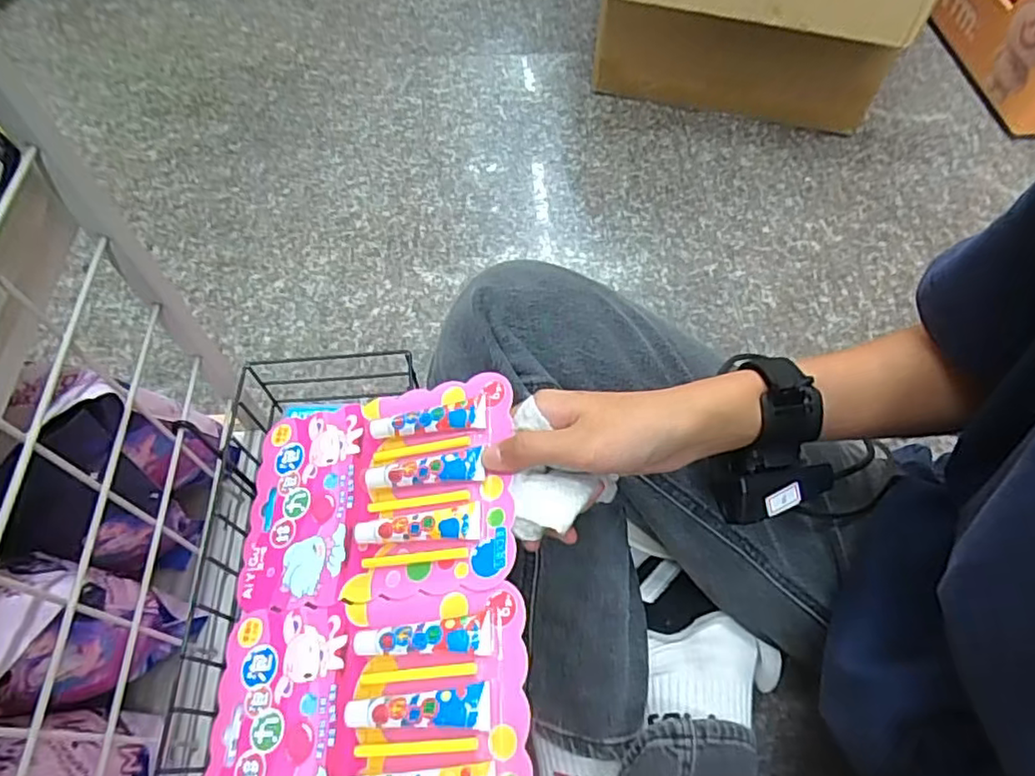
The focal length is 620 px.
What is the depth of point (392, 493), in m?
0.367
